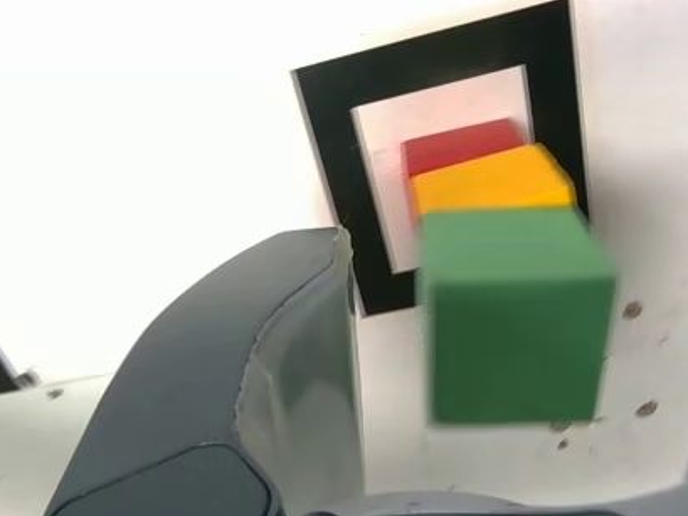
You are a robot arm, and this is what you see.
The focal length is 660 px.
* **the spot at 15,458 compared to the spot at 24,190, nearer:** The spot at 24,190.
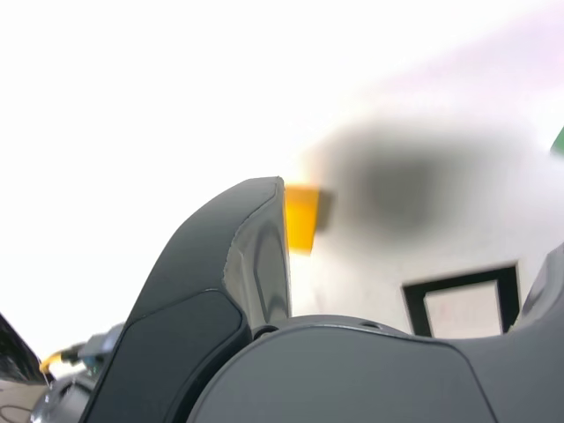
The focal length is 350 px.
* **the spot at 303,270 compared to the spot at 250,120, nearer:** The spot at 250,120.
